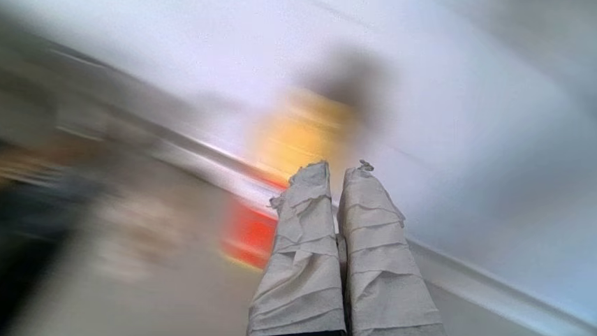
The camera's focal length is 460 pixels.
how much deeper in the frame is the point at <475, 275> than the point at <137, 288> -> 7.5 centimeters
Checking: how far is the point at <421, 123> from my camera right now? -> 35.2 centimeters
So how far away from us is the point at <146, 283> in this picture? -> 41.9 centimeters
What is the depth value of the point at <474, 328>? -> 48.6 centimeters
what is distance of the point at <109, 96> to the camera -> 42.1 centimeters
